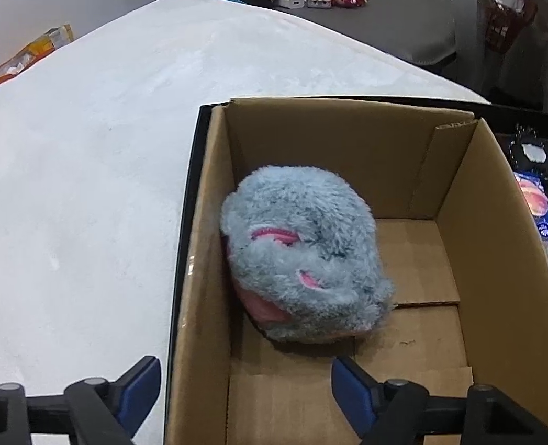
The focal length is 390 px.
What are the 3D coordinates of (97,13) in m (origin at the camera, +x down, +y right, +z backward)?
(-0.866, -0.681, -1.286)

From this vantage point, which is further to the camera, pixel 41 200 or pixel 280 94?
pixel 280 94

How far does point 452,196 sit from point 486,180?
4.2cm

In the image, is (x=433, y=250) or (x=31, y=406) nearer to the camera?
(x=31, y=406)

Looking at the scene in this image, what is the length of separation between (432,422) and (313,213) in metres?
0.109

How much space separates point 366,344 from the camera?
0.695 feet

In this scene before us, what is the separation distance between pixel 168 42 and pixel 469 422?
1.789ft

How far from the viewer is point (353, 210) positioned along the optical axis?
17.7 cm

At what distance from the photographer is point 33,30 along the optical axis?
1.126 m

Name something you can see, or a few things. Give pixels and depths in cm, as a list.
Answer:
- white bedcover (17, 182): 32.7 cm
- open cardboard box (509, 287): 16.9 cm

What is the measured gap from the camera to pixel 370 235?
176mm

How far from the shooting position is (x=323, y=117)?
8.15 inches

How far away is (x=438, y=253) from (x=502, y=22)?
493mm

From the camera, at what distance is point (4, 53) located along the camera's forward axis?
1084 mm

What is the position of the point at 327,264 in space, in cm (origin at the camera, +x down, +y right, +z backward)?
(1.8, 2.4, -17.0)

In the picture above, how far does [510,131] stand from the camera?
33.6cm

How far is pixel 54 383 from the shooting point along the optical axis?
0.658ft

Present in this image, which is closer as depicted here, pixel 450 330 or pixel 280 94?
pixel 450 330
